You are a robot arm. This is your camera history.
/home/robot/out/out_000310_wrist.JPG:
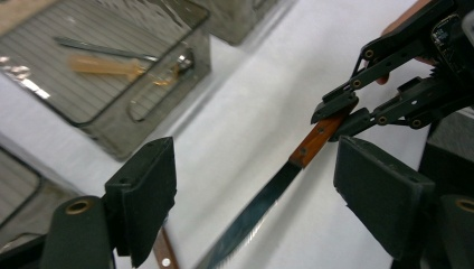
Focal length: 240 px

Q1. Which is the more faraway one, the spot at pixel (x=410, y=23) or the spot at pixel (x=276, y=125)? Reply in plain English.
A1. Probably the spot at pixel (x=276, y=125).

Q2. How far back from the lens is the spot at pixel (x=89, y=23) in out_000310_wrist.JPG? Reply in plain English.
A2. I'd estimate 319 millimetres.

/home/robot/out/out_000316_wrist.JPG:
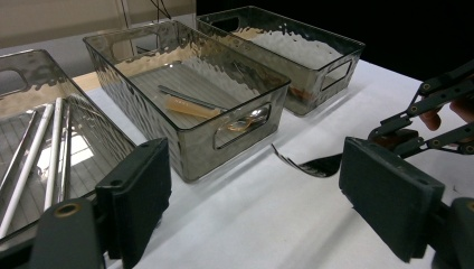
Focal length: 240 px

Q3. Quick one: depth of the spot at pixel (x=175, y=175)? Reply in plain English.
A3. It's roughly 267 millimetres from the lens.

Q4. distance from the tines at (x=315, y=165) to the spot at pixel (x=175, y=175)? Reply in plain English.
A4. About 165 millimetres, straight-line.

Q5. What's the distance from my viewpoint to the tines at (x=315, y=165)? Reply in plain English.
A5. Close to 291 millimetres.

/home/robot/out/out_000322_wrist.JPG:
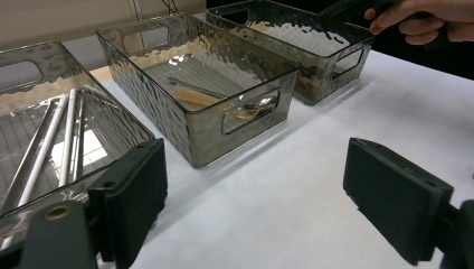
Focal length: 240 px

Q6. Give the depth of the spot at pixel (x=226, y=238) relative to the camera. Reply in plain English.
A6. The depth is 207 millimetres.

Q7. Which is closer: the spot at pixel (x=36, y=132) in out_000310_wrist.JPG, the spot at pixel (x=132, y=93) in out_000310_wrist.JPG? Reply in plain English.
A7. The spot at pixel (x=132, y=93) in out_000310_wrist.JPG is closer to the camera.

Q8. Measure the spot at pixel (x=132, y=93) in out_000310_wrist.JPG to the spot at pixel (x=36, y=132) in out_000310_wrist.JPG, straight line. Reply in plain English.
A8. Estimated: 140 millimetres.

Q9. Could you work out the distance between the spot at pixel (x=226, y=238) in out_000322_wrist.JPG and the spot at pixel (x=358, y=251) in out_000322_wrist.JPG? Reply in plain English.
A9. Roughly 111 millimetres in a straight line.

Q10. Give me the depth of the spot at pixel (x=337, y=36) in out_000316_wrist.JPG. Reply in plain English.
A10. Roughly 413 millimetres.

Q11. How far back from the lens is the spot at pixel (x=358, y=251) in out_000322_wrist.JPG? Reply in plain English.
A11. Looks like 201 millimetres.

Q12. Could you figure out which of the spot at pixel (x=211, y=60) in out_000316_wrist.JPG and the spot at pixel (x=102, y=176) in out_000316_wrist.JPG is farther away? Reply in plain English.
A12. I'd go with the spot at pixel (x=211, y=60) in out_000316_wrist.JPG.

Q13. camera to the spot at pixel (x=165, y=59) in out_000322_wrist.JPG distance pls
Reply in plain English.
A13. 444 millimetres from the camera.

